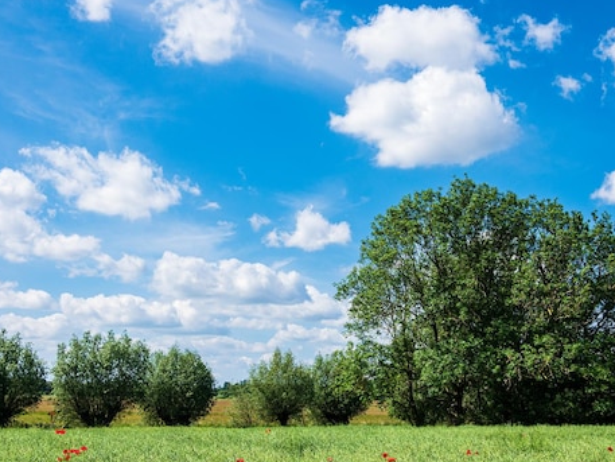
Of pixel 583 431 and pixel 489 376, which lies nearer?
pixel 583 431

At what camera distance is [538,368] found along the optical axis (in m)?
34.6

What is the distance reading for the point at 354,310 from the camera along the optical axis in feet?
133

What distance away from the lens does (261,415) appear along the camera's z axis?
59171mm

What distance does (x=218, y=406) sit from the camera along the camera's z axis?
7295cm

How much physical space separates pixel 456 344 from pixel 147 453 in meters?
25.9

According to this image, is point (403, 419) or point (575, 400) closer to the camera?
point (575, 400)

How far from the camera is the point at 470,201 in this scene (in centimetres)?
3853

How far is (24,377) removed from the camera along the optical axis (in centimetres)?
4846

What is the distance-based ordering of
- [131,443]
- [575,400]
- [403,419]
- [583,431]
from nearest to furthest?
[131,443]
[583,431]
[575,400]
[403,419]

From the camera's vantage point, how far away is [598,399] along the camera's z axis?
3527cm

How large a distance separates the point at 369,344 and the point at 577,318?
44.1 feet

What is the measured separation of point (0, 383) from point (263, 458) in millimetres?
43617

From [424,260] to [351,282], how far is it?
550 cm

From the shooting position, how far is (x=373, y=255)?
39474 mm

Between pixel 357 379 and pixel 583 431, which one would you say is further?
pixel 357 379

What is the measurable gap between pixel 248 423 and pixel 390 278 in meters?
27.9

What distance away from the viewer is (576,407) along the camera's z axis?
3521 centimetres

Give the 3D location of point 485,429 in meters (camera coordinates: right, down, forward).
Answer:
(7.34, 8.16, 23.89)

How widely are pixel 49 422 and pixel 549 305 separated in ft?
146

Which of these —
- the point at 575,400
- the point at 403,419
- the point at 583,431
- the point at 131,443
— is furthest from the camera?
the point at 403,419

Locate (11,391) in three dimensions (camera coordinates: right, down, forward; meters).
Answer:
(-23.83, 12.90, 47.89)

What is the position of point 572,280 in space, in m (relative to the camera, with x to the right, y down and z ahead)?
(16.84, 3.17, 36.31)
